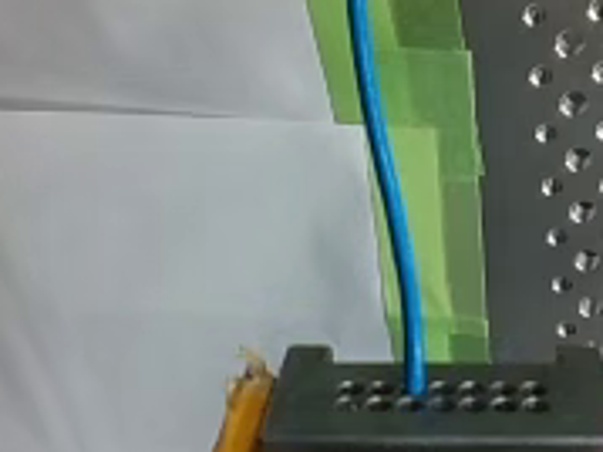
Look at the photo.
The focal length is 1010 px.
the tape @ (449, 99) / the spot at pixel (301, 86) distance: 2.1 inches
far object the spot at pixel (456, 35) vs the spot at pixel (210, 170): the spot at pixel (210, 170)
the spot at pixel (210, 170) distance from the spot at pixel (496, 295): 4.7 inches
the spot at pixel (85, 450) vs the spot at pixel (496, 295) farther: the spot at pixel (85, 450)
